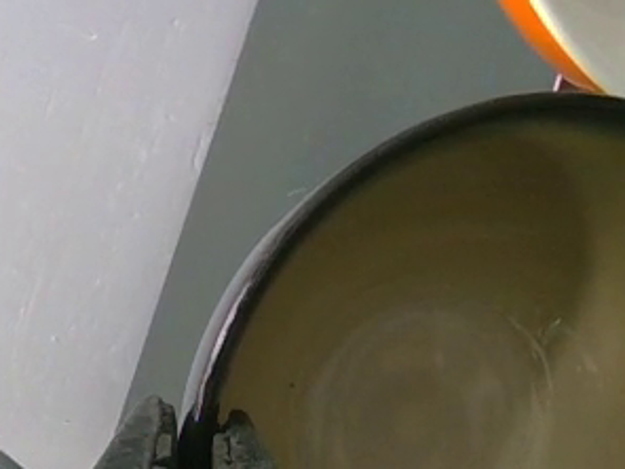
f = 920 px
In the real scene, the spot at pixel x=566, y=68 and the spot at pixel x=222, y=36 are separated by 39.8 cm, point to point.
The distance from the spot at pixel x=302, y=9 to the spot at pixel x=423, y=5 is 11.8 cm.
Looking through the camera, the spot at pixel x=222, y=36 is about 54.6 cm away.
